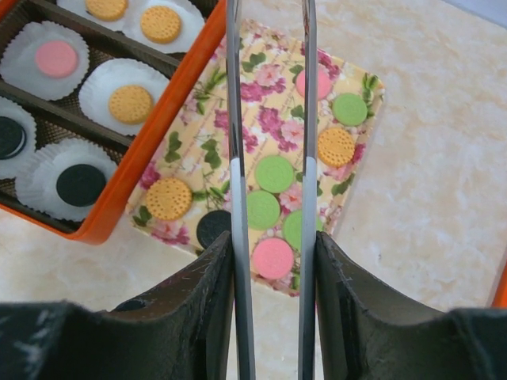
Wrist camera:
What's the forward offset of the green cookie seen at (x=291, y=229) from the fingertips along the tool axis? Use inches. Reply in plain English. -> To be level with the green cookie seen at (x=291, y=229), the gripper must still advance 5.2 inches.
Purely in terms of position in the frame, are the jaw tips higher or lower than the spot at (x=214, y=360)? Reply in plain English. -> In the frame, the jaw tips appear higher than the spot at (x=214, y=360).
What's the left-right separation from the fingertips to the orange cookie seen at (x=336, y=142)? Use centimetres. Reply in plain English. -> Measured sideways from the fingers, the position of the orange cookie seen at (x=336, y=142) is 6.4 centimetres to the right.
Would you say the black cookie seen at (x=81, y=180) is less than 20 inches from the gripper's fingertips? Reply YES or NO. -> YES
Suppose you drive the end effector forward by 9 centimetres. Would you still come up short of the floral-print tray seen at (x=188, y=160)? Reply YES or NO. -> YES
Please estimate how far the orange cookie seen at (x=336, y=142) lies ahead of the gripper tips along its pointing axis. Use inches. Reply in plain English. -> The fingertips would come level with the orange cookie seen at (x=336, y=142) after a forward move of 9.0 inches.
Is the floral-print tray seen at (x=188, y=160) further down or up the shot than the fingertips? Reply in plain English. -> In the shot, the floral-print tray seen at (x=188, y=160) appears further up.
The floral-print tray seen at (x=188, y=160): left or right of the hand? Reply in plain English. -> The lateral correction needed for the floral-print tray seen at (x=188, y=160) is to the left.
